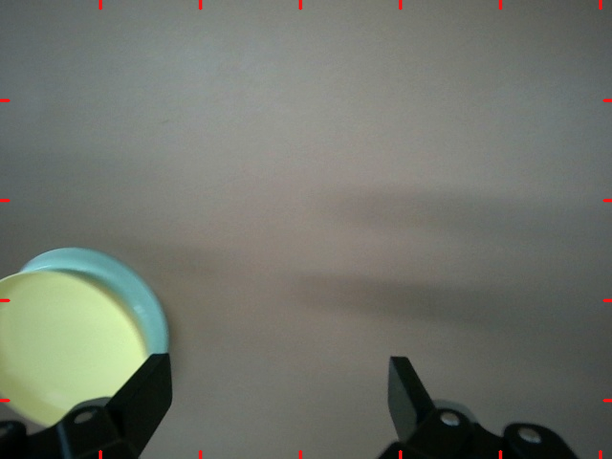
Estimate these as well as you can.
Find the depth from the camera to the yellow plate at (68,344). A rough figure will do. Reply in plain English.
15 inches, roughly.
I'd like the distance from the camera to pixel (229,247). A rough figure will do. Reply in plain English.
14 inches or so.
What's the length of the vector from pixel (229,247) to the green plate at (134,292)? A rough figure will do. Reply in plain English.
approx 4 inches
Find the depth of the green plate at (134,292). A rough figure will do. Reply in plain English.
Roughly 14 inches from the viewpoint.
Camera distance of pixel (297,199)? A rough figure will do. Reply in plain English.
Estimated at 14 inches.
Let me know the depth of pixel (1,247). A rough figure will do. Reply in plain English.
Roughly 15 inches.
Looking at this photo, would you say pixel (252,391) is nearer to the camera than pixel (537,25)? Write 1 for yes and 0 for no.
0
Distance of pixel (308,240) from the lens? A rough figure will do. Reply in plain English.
About 14 inches.
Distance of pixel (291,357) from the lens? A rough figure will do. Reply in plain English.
It's roughly 15 inches from the lens.
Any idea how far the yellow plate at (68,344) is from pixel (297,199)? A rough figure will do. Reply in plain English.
11 inches or so.
